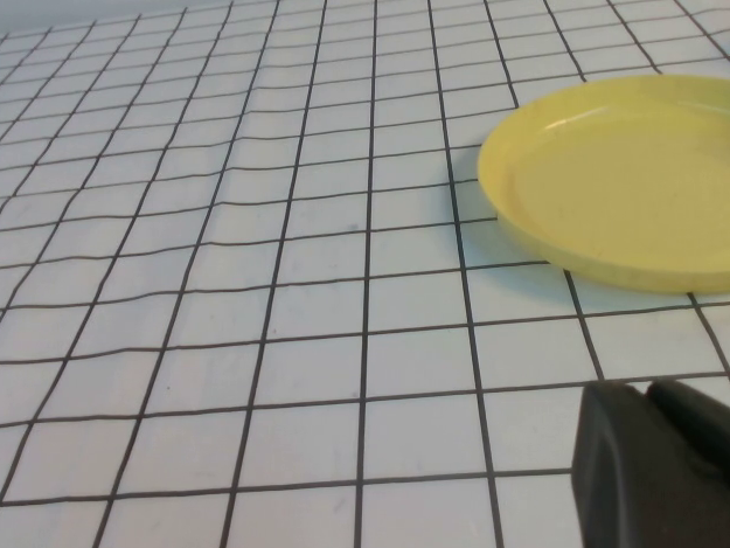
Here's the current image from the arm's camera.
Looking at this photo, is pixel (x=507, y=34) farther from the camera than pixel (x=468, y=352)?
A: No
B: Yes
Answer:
B
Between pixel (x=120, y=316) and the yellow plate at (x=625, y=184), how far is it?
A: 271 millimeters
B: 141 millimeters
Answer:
A
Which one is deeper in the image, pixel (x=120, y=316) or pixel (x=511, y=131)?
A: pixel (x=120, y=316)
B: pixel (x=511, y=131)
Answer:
B
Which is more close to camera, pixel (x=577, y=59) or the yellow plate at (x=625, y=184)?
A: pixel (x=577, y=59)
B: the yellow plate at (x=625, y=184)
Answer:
B
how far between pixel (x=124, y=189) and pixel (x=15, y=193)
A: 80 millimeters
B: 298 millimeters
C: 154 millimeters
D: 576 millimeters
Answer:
A
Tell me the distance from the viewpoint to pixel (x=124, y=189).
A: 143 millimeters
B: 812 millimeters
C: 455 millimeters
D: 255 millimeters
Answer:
C
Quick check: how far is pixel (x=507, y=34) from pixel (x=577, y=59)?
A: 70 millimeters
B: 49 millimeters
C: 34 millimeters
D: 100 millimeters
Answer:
A
